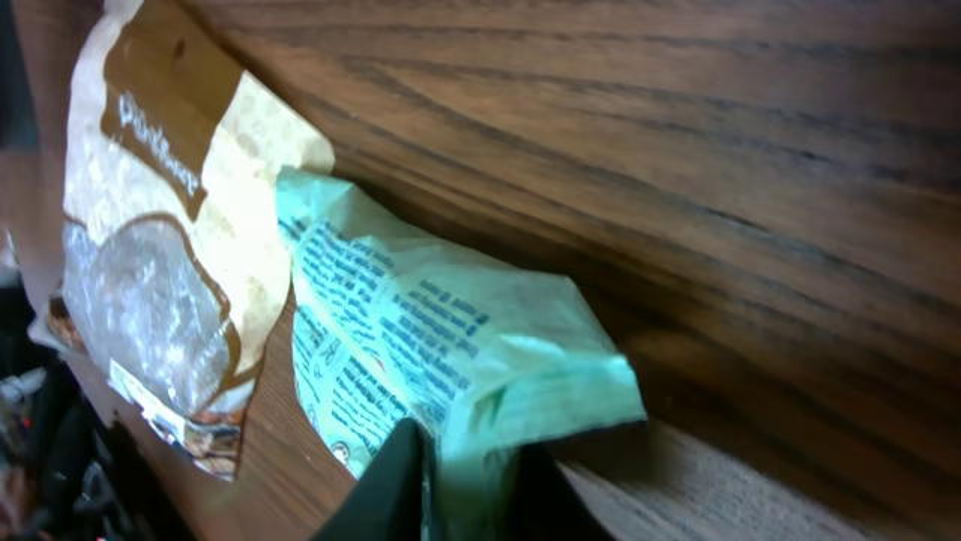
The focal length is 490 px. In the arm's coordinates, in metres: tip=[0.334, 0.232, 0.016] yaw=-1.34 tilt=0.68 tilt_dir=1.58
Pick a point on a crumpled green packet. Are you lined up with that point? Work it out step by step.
Crumpled green packet: at (436, 331)
Going straight down, the gripper lands at: (545, 392)
Error right in the image: about -0.006 m
Error up in the image: about 0.024 m
Image right, in the arm's axes = (cos(yaw), sin(yaw)) = (cos(-1.34), sin(-1.34)) = (0.229, -0.973)
Image up, in the arm's axes = (-sin(yaw), cos(yaw)) = (0.973, 0.229)
Move = error right * image right + error up * image up = -0.006 * (0.229, -0.973) + 0.024 * (0.973, 0.229) = (0.022, 0.011) m
Goal = tip + move = (0.334, 0.232) + (0.022, 0.011) = (0.356, 0.243) m
Distance to move = sqrt(0.022^2 + 0.011^2) = 0.025 m
Lined up (within 0.02 m)? 0.025 >= 0.02, so no
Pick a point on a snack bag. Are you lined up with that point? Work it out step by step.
Snack bag: at (150, 239)
Going straight down, the gripper lands at: (545, 392)
Error right in the image: about -0.178 m
Error up in the image: about 0.014 m
Image right, in the arm's axes = (cos(yaw), sin(yaw)) = (cos(-1.34), sin(-1.34)) = (0.229, -0.973)
Image up, in the arm's axes = (-sin(yaw), cos(yaw)) = (0.973, 0.229)
Move = error right * image right + error up * image up = -0.178 * (0.229, -0.973) + 0.014 * (0.973, 0.229) = (-0.027, 0.176) m
Goal = tip + move = (0.334, 0.232) + (-0.027, 0.176) = (0.307, 0.408) m
Distance to move = sqrt((-0.027)^2 + 0.176^2) = 0.178 m
Lined up (within 0.02 m)? 0.178 >= 0.02, so no
